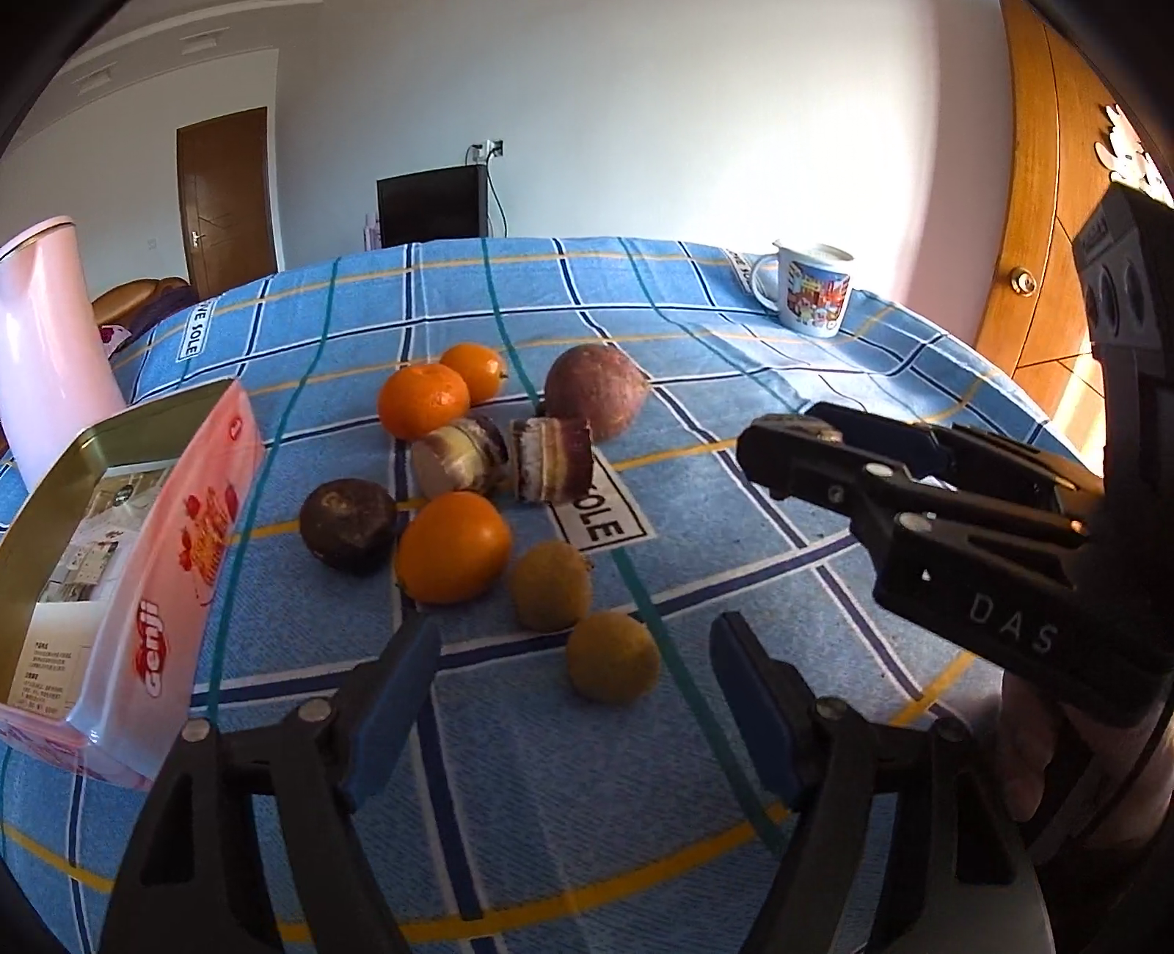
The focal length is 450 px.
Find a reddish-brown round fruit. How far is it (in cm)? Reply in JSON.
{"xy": [593, 382], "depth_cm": 19.6}
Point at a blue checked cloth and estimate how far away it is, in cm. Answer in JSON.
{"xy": [536, 820], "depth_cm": 9.2}
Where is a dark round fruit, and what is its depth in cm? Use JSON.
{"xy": [348, 518], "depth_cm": 14.5}
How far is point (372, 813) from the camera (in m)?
0.088
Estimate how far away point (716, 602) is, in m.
0.150
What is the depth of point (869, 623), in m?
0.142
